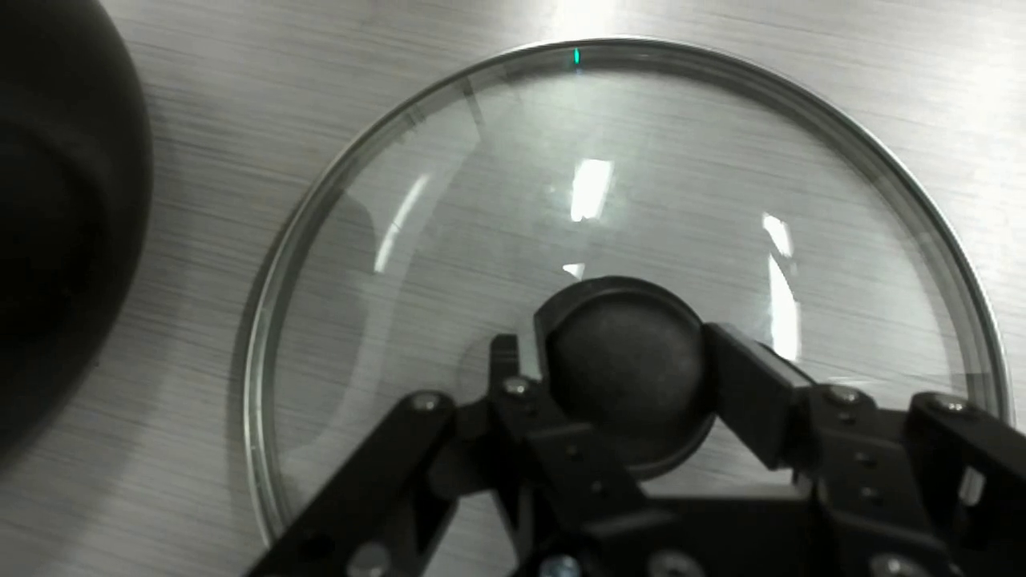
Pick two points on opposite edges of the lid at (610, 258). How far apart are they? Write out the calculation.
Actual size ≈ 24.3 cm
Edges: (254, 315), (934, 207)
Apparent size = √((934 - 254)² + (315 - 207)²) = 689 px
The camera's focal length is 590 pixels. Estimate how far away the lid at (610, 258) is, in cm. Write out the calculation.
Distance = focal length × actual size / apparent size = 590 × 24.3 / 689 = 20.8 cm
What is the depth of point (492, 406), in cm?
12.2
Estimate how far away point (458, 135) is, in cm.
22.6
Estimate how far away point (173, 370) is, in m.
0.22
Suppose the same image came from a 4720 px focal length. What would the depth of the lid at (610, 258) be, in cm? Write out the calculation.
Distance = focal length × actual size / apparent size = 4720 × 24.3 / 689 = 166.5 cm
